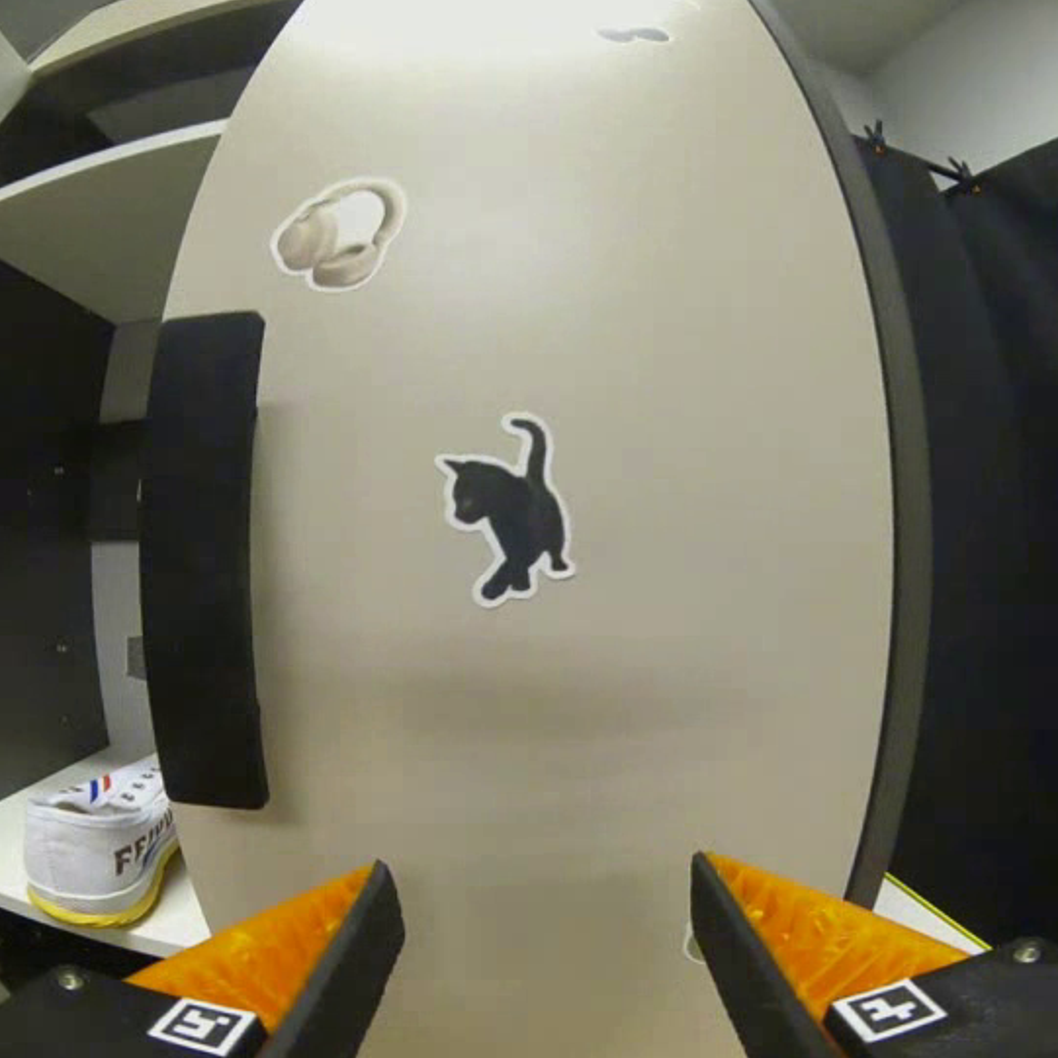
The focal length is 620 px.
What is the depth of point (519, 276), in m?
0.17
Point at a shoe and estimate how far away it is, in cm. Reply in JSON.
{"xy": [98, 824], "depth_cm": 19.7}
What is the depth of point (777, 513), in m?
0.18
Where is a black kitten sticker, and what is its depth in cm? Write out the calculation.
Position in the image: (505, 501)
Edges: (450, 521), (561, 497)
Span in the image = √((561 − 450)² + (521 − 497)²) = 114 px
True span ≈ 3.3 cm
Distance = focal length × true span / span in the image = 620 × 3.3 / 114 = 17.9 cm
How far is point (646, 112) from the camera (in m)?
0.18
